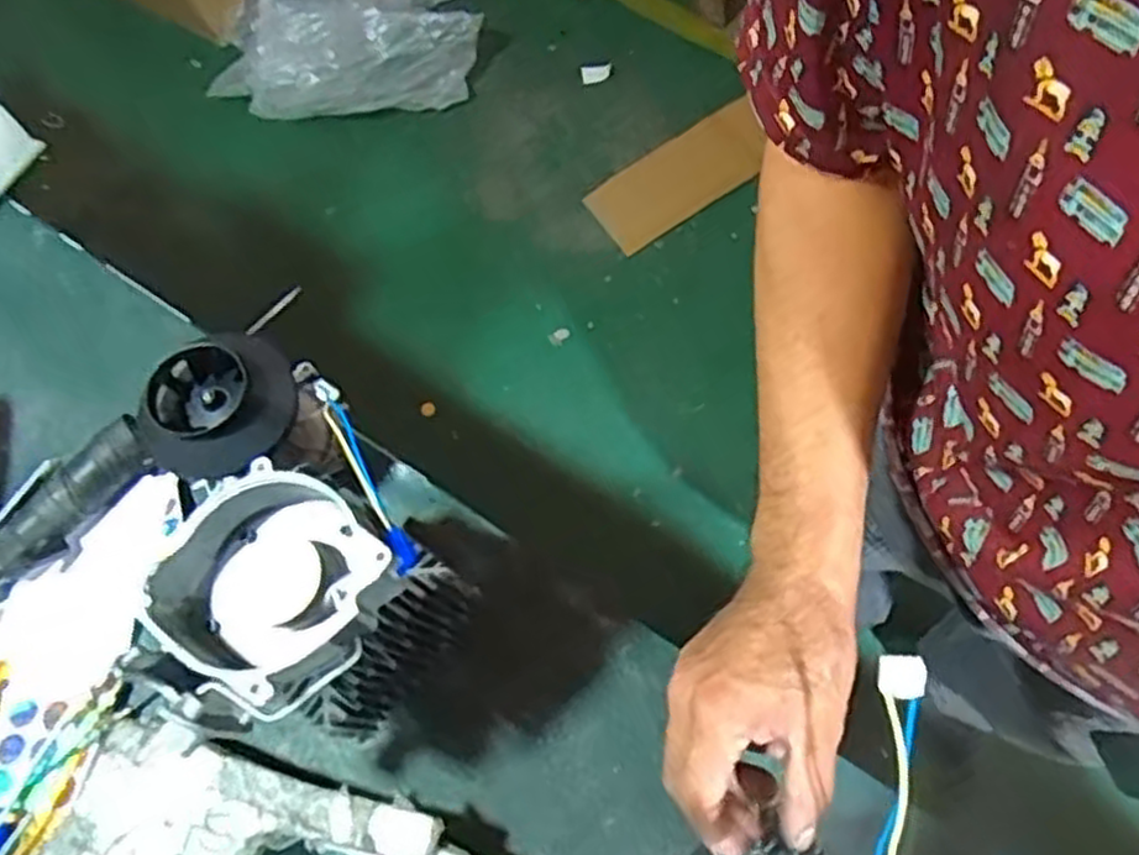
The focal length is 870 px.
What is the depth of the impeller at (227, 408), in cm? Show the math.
Edges: (137, 411), (298, 411)
Real span: about 11.4 cm
Span in the image = 298 - 137 = 161 px
Distance = focal length * real span / span in the image = 870 * 11.4 / 161 = 61.6 cm
